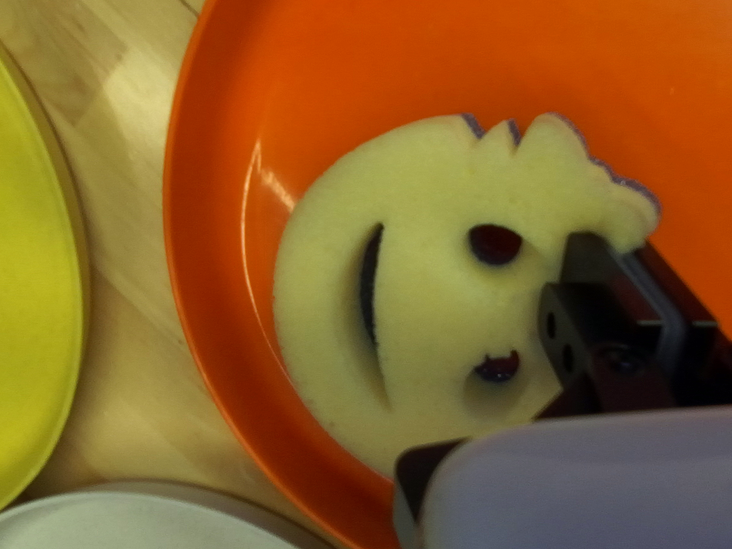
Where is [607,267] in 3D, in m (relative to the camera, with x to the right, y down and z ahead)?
(0.050, -0.001, 0.135)

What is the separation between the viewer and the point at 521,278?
161 mm

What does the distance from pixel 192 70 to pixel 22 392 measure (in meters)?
0.156

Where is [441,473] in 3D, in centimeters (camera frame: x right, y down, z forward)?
(0.9, 2.4, 7.7)

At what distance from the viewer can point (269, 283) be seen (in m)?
0.222

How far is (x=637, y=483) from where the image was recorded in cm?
7.0

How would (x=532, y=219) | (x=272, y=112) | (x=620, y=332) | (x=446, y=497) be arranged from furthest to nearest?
(x=272, y=112) → (x=532, y=219) → (x=620, y=332) → (x=446, y=497)

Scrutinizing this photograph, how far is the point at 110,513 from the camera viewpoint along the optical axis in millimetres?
265

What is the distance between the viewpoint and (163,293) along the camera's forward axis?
0.777 feet

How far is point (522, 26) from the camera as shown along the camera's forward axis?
189mm

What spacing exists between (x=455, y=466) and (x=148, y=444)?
0.693 ft

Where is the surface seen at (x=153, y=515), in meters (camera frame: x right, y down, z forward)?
(-0.088, 0.100, 0.261)

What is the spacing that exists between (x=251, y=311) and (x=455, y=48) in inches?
4.37

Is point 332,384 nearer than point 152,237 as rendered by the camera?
Yes

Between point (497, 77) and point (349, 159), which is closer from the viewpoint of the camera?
point (349, 159)

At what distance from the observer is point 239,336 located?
0.224m

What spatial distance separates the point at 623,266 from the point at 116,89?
0.567 feet

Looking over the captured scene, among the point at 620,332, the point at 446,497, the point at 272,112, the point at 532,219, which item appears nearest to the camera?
the point at 446,497

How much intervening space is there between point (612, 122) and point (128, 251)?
171 mm

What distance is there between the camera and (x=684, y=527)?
0.214 ft

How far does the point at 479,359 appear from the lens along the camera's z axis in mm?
169

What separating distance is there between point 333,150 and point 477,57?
5.2 cm

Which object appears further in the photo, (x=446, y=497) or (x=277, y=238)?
(x=277, y=238)
